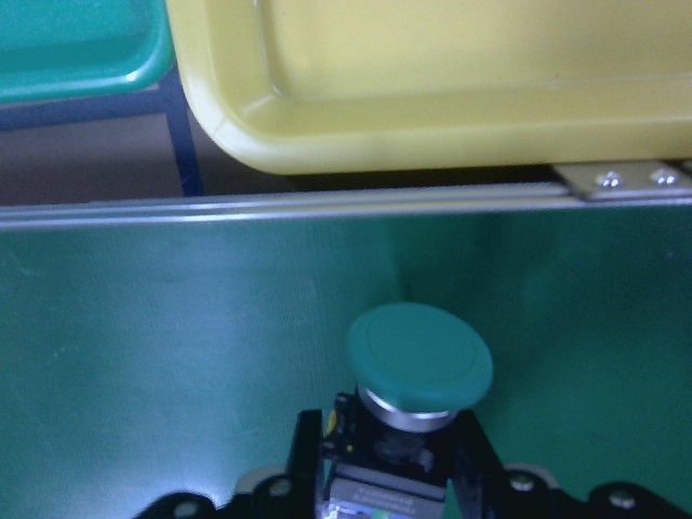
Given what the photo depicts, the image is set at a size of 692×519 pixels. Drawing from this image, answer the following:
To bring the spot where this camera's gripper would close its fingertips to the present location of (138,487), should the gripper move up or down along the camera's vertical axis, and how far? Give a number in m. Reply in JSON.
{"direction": "down", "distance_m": 0.039}

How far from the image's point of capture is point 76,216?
17.2 cm

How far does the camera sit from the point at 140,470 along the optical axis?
20.9cm

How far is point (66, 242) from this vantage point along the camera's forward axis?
170 millimetres

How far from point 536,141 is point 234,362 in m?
0.130

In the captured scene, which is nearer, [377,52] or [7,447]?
[377,52]

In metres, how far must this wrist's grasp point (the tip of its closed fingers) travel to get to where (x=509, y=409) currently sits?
0.044

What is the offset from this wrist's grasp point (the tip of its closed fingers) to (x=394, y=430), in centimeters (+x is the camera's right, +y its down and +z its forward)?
(0.1, -1.0, -2.1)

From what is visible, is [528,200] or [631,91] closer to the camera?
[528,200]

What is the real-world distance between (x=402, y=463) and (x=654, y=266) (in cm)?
9.0

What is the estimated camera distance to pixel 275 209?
0.526 feet

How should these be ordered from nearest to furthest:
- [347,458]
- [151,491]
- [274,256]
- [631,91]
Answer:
[347,458] → [274,256] → [631,91] → [151,491]

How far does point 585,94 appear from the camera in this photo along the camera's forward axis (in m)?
0.182

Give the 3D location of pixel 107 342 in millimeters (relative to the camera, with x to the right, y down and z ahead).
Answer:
(-88, 30, 185)

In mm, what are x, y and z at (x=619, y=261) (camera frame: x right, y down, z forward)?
(77, 0, 144)

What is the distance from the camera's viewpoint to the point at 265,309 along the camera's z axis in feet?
0.553

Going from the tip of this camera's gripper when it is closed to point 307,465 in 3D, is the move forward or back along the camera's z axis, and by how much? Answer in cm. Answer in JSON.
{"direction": "back", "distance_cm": 3.7}

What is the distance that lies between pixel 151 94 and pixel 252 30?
5.7 cm

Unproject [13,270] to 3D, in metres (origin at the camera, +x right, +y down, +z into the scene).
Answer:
(-0.119, 0.004, 0.178)

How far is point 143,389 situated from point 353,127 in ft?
0.415

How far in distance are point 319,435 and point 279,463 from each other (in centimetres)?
6.4

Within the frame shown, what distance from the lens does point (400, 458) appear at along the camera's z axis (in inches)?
5.40

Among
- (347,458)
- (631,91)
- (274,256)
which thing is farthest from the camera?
(631,91)

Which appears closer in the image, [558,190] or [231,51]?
[558,190]

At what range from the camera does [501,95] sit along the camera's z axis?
0.190m

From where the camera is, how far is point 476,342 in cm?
14.5

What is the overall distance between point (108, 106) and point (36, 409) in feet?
0.434
